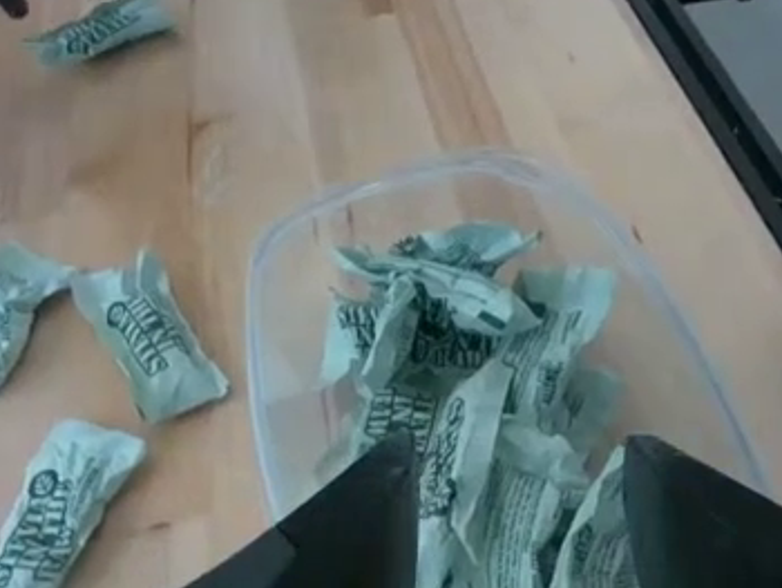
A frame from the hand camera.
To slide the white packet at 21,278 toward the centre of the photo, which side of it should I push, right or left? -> left
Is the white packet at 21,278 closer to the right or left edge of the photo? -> left
